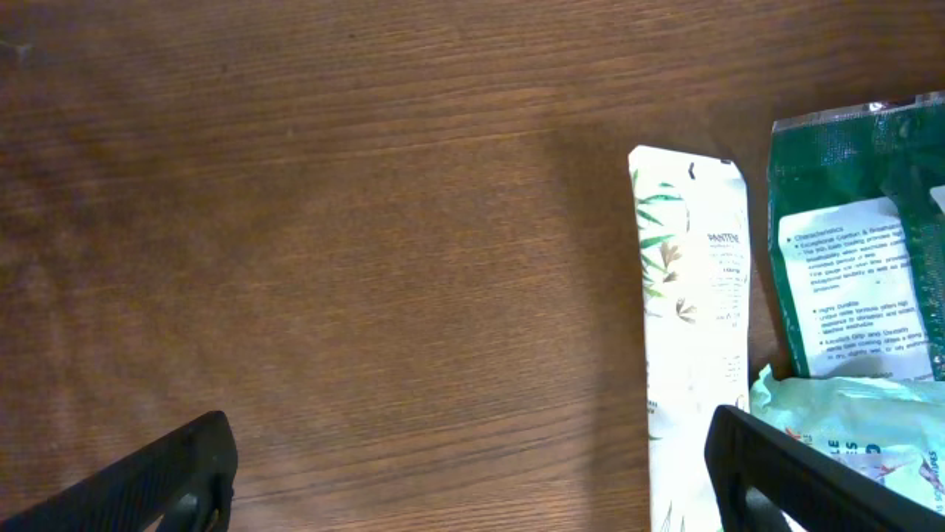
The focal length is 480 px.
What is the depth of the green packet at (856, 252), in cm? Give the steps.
Real size ≈ 12.7 cm
Edge pixels: (856, 107), (856, 376)
Size in pixels = 376 - 107 = 269 px
Depth = focal length · real size / size in pixels = 480 · 12.7 / 269 = 22.7 cm
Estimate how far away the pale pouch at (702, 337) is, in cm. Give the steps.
Real size ≈ 4.3 cm
Edge pixels: (646, 341), (746, 334)
Size in pixels = √((746 - 646)² + (341 - 334)²) = 100 px
Depth = focal length · real size / size in pixels = 480 · 4.3 / 100 = 20.6 cm
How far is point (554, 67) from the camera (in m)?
0.242
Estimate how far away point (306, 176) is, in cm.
24.2
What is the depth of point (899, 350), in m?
0.217
